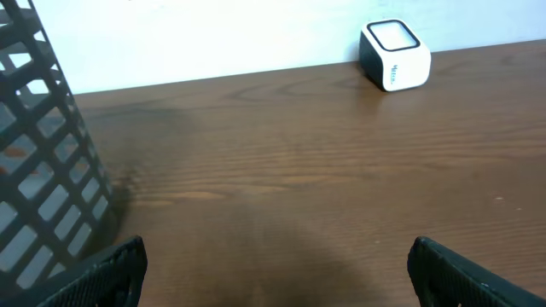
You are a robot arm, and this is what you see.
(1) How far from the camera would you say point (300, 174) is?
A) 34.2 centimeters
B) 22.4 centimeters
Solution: A
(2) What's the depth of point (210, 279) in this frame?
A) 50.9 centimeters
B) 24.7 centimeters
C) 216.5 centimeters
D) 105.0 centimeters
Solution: B
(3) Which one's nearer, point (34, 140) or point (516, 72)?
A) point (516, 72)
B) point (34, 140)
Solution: B
